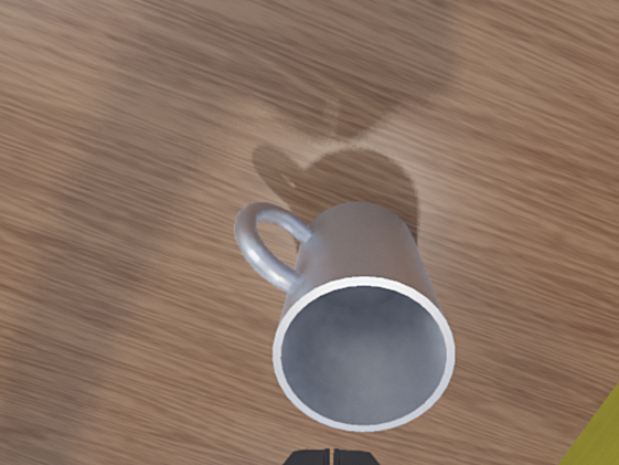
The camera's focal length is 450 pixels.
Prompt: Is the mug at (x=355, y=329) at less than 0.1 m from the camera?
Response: nope

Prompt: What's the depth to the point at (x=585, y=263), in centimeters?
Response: 26.0 cm

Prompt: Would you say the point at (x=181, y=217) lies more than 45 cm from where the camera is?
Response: nope

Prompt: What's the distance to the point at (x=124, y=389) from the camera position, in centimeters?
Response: 31.6 cm

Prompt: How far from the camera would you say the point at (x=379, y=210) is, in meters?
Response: 0.247 m

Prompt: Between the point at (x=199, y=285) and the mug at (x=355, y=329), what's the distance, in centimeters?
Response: 10.2 cm

